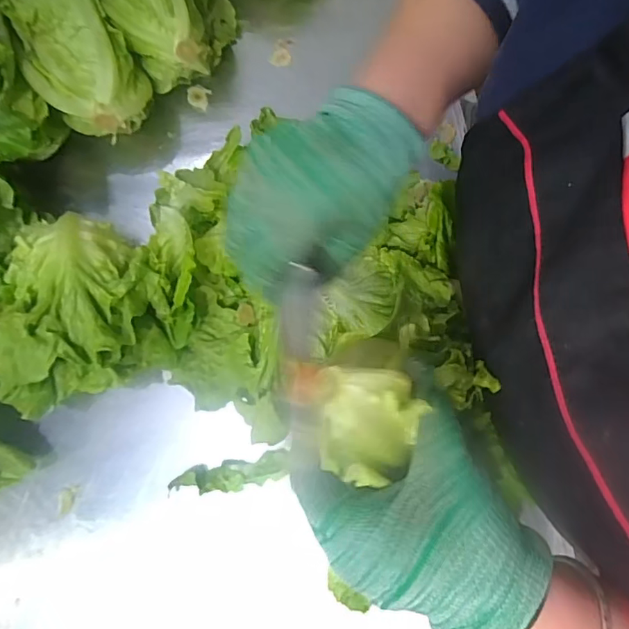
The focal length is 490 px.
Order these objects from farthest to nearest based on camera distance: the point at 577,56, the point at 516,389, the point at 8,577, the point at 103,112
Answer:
the point at 8,577, the point at 103,112, the point at 516,389, the point at 577,56

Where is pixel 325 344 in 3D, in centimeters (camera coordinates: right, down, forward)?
(1.3, 2.0, 39.5)

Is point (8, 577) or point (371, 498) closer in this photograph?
point (371, 498)

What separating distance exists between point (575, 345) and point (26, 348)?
1.210ft

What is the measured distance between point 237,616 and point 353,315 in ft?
0.869

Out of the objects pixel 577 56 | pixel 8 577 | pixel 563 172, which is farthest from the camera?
pixel 8 577

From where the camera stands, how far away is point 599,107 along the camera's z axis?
0.186m

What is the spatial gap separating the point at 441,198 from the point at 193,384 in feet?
0.867

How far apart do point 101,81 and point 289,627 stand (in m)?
0.476

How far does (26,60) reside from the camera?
0.418 meters

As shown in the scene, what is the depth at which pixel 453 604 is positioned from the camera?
215 millimetres

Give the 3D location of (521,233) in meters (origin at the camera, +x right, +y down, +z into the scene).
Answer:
(0.108, -0.042, 0.236)

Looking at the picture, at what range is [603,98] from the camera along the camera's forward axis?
18.3cm

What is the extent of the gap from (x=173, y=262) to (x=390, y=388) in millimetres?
276

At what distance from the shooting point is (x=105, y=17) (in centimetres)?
42.0

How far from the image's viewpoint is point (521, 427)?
10.04 inches

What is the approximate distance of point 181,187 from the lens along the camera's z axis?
464 millimetres

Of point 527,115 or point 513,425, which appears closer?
point 527,115

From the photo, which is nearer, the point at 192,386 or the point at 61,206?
the point at 192,386

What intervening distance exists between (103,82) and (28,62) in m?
0.059

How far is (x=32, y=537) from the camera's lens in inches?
18.88

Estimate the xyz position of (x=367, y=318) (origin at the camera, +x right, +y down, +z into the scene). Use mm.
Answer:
(45, 0, 388)

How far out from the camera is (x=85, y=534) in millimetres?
475
